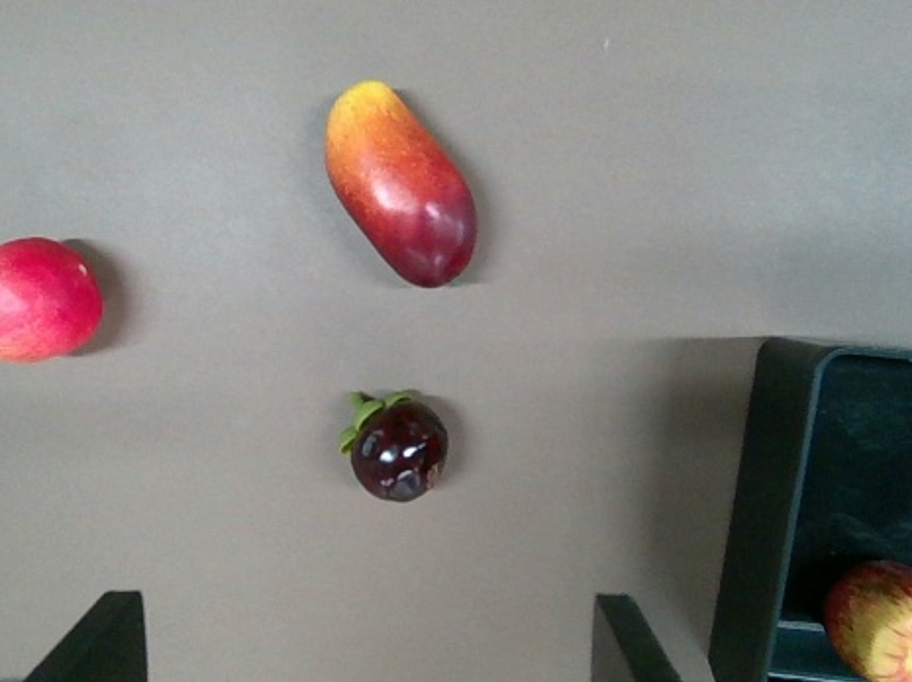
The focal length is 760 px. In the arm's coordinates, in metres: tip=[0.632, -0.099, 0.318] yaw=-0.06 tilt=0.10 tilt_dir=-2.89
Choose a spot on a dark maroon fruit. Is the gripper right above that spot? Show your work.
Dark maroon fruit: at (395, 445)
Where the gripper would land: (448, 384)
Offset right in the picture ≈ -0.028 m
Offset up in the picture ≈ -0.027 m
Picture right, in the arm's axes = (cos(yaw), sin(yaw)) = (cos(-0.06), sin(-0.06)) = (0.998, -0.060)
Picture up, in the arm's axes = (-sin(yaw), cos(yaw)) = (0.060, 0.998)
Move = offset right * picture right + offset up * picture up = -0.028 * (0.998, -0.060) + (-0.027) * (0.060, 0.998) = (-0.030, -0.025) m
New position = tip + move = (0.632, -0.099) + (-0.030, -0.025) = (0.602, -0.124) m
Length of the move = sqrt((-0.030)^2 + (-0.025)^2) = 0.039 m
Lined up (within 0.02 m)? 0.039 >= 0.02, so no
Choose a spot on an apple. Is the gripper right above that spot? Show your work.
Apple: at (895, 624)
Where the gripper would land: (448, 384)
Offset right in the picture ≈ 0.247 m
Offset up in the picture ≈ -0.125 m
Picture right, in the arm's axes = (cos(yaw), sin(yaw)) = (cos(-0.06), sin(-0.06)) = (0.998, -0.060)
Picture up, in the arm's axes = (-sin(yaw), cos(yaw)) = (0.060, 0.998)
Move = offset right * picture right + offset up * picture up = 0.247 * (0.998, -0.060) + (-0.125) * (0.060, 0.998) = (0.239, -0.140) m
New position = tip + move = (0.632, -0.099) + (0.239, -0.140) = (0.871, -0.239) m
Length of the move = sqrt(0.239^2 + (-0.140)^2) = 0.277 m
Lined up (within 0.02 m)? 0.277 >= 0.02, so no
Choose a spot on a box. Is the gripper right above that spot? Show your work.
Box: at (877, 455)
Where the gripper would land: (448, 384)
Offset right in the picture ≈ 0.262 m
Offset up in the picture ≈ -0.046 m
Picture right, in the arm's axes = (cos(yaw), sin(yaw)) = (cos(-0.06), sin(-0.06)) = (0.998, -0.060)
Picture up, in the arm's axes = (-sin(yaw), cos(yaw)) = (0.060, 0.998)
Move = offset right * picture right + offset up * picture up = 0.262 * (0.998, -0.060) + (-0.046) * (0.060, 0.998) = (0.259, -0.062) m
New position = tip + move = (0.632, -0.099) + (0.259, -0.062) = (0.891, -0.161) m
Length of the move = sqrt(0.259^2 + (-0.062)^2) = 0.266 m
Lined up (within 0.02 m)? 0.266 >= 0.02, so no
